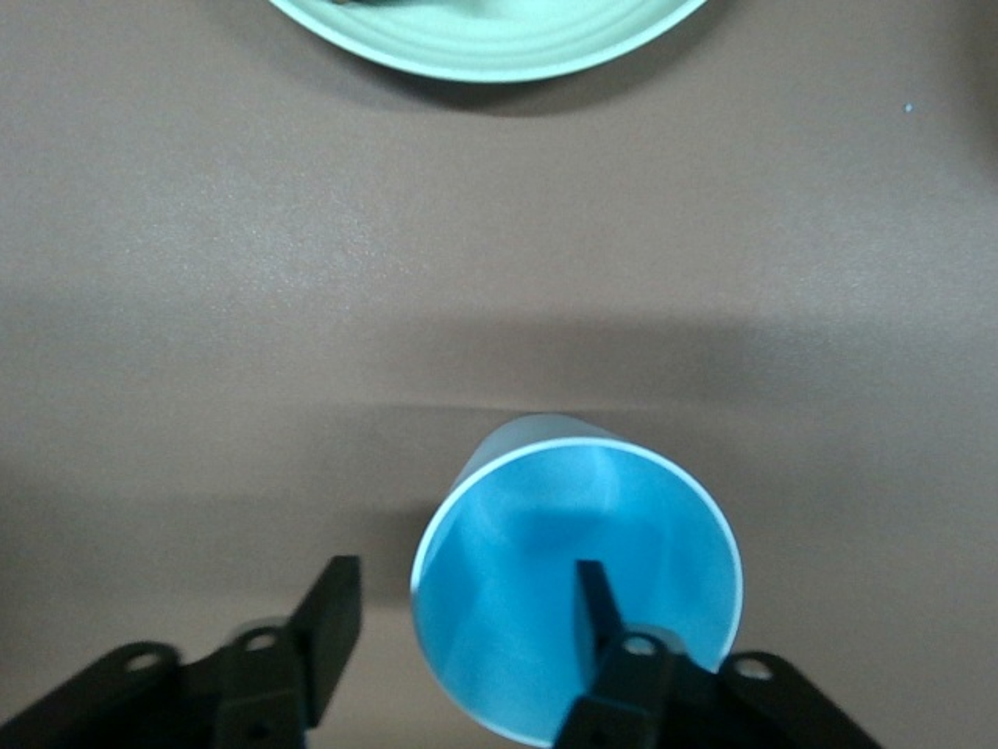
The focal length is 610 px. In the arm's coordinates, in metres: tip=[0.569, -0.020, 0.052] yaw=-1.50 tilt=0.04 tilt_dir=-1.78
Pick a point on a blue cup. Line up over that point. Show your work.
Blue cup: pixel (552, 492)
Spot straight below the gripper: (466, 606)
Gap right in the image ≈ 0.030 m
Gap up in the image ≈ 0.016 m
Image right, in the arm's axes = (cos(yaw), sin(yaw)) = (cos(-1.50), sin(-1.50)) = (0.071, -0.997)
Image up, in the arm's axes = (-sin(yaw), cos(yaw)) = (0.997, 0.071)
Move = gap right * image right + gap up * image up = 0.030 * (0.071, -0.997) + 0.016 * (0.997, 0.071) = (0.018, -0.029) m
New position = tip + move = (0.569, -0.020) + (0.018, -0.029) = (0.587, -0.049) m
Length of the move = sqrt(0.018^2 + (-0.029)^2) = 0.034 m
Lined up before the move (within 0.02 m)? 0.034 >= 0.02, so no
